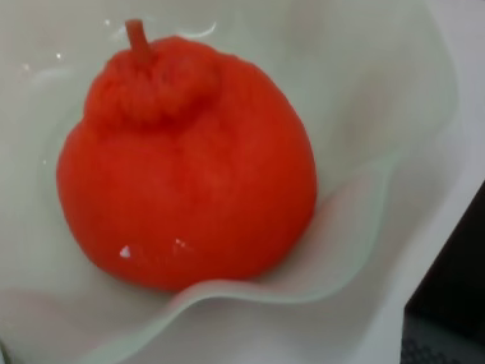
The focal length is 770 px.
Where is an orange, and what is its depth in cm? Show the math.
Pixel: (182, 166)
Edge pixels: (78, 125), (308, 224)
Span in pixels = sqrt((308 - 78)^2 + (224 - 125)^2) = 250 px
Actual span ≈ 8.0 cm
Depth = focal length * actual span / span in pixels = 770 * 8.0 / 250 = 24.6 cm
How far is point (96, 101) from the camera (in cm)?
23.7
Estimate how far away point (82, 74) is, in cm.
32.3
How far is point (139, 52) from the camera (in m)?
0.234
